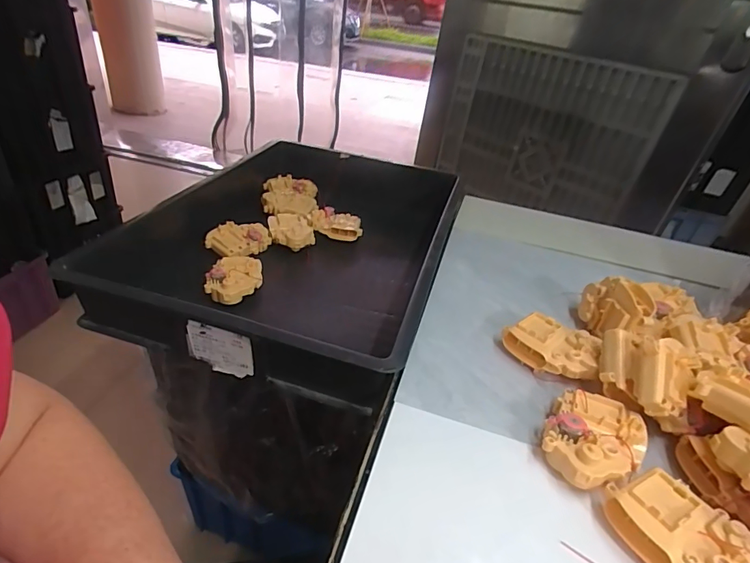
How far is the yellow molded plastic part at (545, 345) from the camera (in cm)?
45.7
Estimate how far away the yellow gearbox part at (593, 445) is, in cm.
37.4
